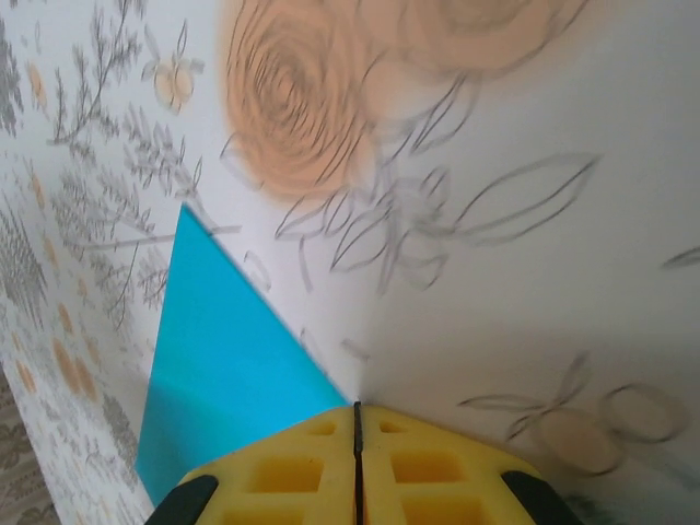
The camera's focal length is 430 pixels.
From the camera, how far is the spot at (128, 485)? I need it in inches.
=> 10.2 inches, roughly.
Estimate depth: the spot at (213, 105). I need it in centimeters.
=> 9.9 centimeters, roughly.
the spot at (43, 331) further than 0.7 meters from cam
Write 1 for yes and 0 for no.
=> 0
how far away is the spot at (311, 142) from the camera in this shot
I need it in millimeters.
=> It's 82 millimeters away.
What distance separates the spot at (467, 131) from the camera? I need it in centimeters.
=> I'd say 6.1 centimeters.
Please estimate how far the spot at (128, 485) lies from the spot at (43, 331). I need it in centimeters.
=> Estimated: 12.9 centimeters.
